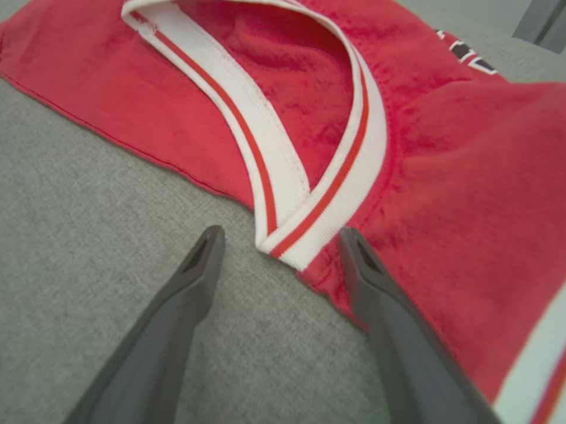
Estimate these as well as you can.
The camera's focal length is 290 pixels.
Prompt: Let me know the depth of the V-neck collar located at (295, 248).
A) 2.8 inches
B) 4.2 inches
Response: B

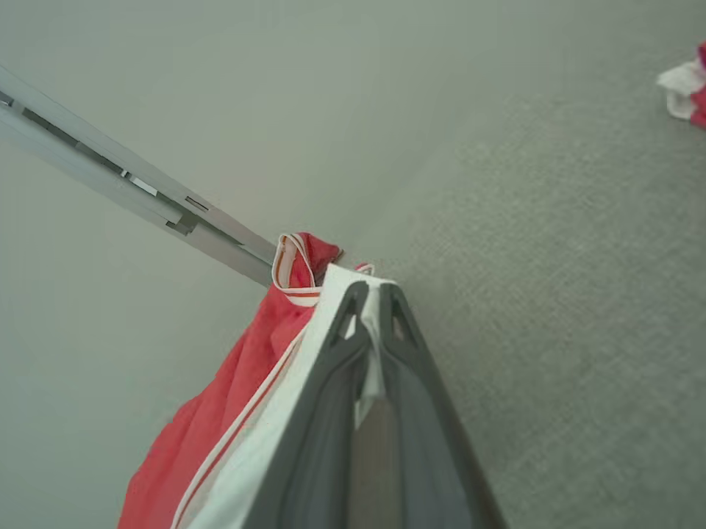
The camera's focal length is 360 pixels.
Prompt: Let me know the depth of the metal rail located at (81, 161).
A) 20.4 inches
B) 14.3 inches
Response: A

